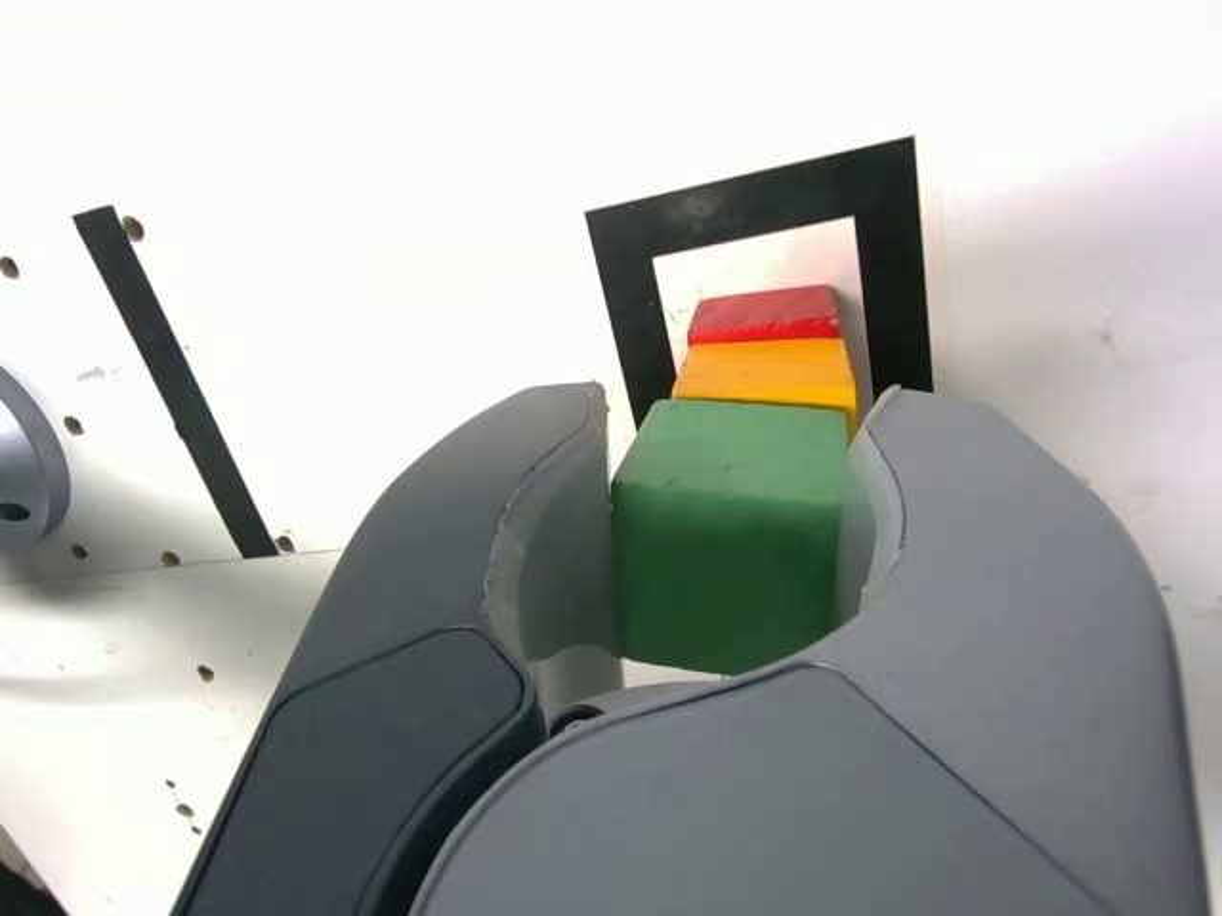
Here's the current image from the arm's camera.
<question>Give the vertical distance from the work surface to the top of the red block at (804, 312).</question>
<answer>~4.0cm</answer>
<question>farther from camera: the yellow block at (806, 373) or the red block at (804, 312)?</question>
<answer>The red block</answer>
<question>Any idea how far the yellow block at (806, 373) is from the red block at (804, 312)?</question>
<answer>~4.0cm</answer>
